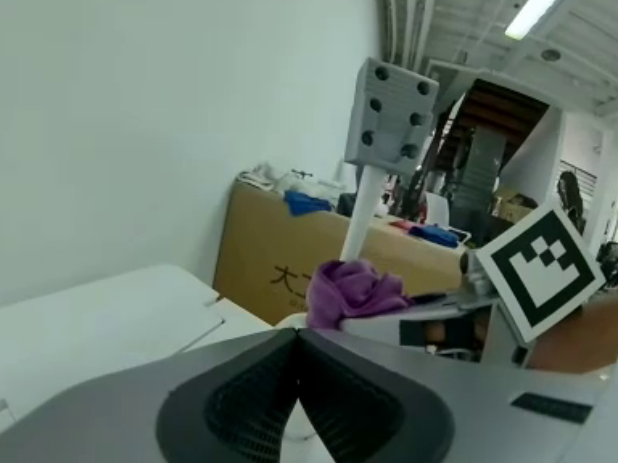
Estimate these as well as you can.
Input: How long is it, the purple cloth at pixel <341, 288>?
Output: 0.081 meters
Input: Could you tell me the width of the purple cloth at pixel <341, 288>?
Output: 0.050 meters
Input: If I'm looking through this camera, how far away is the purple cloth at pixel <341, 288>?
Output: 0.198 meters
